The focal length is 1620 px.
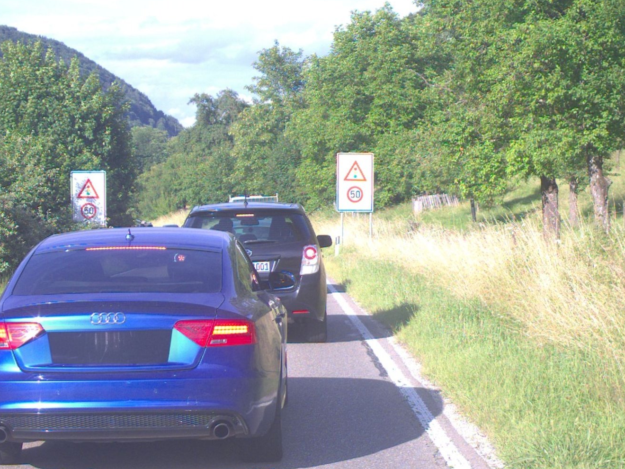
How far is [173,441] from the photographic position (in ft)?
27.7

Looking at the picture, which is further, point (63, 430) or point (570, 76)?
point (570, 76)

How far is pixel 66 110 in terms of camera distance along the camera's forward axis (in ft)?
208

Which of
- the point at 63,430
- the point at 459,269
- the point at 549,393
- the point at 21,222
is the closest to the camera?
the point at 63,430

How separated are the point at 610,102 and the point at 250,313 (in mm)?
20079

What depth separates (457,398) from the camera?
506 inches

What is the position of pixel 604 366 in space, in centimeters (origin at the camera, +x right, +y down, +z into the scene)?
(213, 96, 1185)

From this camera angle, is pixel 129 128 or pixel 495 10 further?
pixel 129 128

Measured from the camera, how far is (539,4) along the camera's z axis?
28.8 m

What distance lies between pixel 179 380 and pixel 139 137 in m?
57.7

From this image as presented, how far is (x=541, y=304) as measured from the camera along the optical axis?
690 inches

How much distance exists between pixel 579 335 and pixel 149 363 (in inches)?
239

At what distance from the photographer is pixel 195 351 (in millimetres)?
8552

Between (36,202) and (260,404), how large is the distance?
48244 mm

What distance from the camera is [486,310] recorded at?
1892 centimetres

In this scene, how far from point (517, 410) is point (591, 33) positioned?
16949 millimetres

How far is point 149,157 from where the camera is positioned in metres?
65.8

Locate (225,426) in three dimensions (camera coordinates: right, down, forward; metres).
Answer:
(-0.46, 1.01, 8.57)

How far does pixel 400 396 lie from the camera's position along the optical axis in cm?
1313

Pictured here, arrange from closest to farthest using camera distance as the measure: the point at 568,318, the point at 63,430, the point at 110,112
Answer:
the point at 63,430 → the point at 568,318 → the point at 110,112

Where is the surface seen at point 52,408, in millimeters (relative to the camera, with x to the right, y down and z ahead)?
(-1360, 903, 8484)

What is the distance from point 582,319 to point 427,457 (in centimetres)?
470

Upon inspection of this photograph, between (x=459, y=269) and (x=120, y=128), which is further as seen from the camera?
(x=120, y=128)
